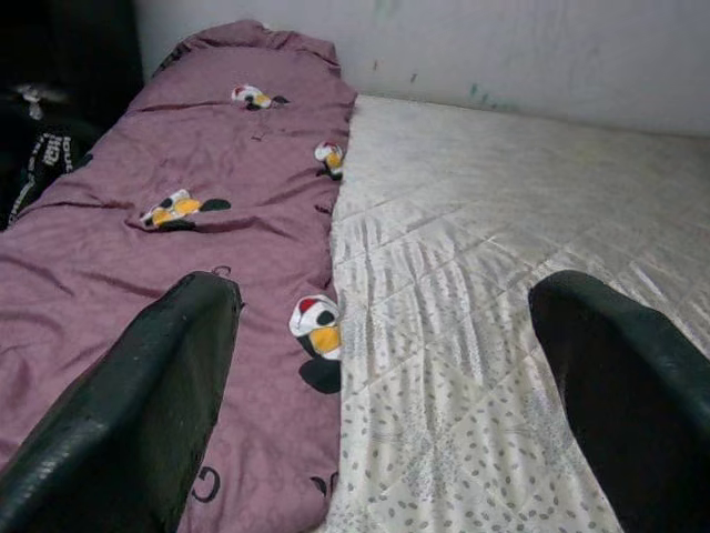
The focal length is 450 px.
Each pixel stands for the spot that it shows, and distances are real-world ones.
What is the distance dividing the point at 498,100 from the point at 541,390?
1.048m

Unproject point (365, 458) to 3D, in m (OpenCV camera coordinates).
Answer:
(0.009, 0.190, 0.438)

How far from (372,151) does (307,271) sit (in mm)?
485

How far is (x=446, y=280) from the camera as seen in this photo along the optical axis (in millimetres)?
673

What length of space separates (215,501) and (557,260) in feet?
2.057

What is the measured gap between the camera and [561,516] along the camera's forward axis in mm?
415

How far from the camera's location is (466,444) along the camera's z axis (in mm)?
462

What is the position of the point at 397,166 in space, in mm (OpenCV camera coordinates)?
(87, -201, 959)

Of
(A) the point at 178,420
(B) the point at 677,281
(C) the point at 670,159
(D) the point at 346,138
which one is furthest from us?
(C) the point at 670,159

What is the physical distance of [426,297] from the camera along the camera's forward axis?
63.7cm

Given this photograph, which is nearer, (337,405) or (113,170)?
(337,405)

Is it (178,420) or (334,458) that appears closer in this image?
(178,420)

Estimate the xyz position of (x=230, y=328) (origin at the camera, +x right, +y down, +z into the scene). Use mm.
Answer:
(-26, 14, 94)

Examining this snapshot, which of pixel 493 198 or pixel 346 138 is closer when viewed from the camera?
pixel 493 198

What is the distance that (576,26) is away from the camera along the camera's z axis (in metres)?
1.231

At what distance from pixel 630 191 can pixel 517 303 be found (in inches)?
22.69

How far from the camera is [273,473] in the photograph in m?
0.375

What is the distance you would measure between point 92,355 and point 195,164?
429mm

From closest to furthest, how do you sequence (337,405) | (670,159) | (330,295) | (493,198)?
(337,405) → (330,295) → (493,198) → (670,159)

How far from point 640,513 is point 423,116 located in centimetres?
124.6

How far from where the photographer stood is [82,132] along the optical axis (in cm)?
100.6

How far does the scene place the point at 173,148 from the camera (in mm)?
850

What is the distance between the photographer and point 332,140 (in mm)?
950
